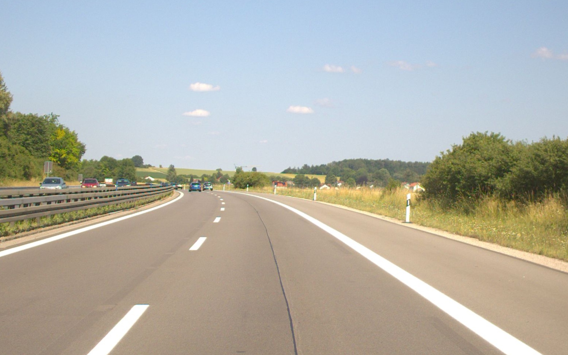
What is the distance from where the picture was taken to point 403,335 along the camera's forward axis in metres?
12.4

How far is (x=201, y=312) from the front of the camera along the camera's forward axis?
14.2 metres

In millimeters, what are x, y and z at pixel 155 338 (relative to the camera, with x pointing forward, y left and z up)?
(11877, 1214, -1508)

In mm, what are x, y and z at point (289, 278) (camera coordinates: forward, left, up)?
(19077, -81, -1523)

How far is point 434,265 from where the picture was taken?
22360mm

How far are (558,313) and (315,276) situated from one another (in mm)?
5646

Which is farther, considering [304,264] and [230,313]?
[304,264]

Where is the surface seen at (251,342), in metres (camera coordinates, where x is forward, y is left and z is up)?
(11.63, 0.30, -1.51)

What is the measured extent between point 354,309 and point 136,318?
8.79ft

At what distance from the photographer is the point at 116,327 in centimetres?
1261

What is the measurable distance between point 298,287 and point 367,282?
1526 mm

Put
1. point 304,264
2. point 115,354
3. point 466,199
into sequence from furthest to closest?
point 466,199, point 304,264, point 115,354

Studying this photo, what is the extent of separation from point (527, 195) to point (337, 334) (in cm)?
3462

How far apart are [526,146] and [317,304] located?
34.9 meters

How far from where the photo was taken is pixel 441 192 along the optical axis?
214 feet

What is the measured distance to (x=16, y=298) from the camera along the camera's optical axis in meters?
15.5

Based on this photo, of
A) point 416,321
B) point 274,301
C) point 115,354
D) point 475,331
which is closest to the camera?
point 115,354

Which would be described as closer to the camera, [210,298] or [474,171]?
[210,298]

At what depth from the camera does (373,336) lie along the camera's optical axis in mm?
12196

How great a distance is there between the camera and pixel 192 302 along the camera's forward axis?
15258 mm

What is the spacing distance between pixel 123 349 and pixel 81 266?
395 inches

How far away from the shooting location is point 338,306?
595 inches

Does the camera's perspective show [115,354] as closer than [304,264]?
Yes
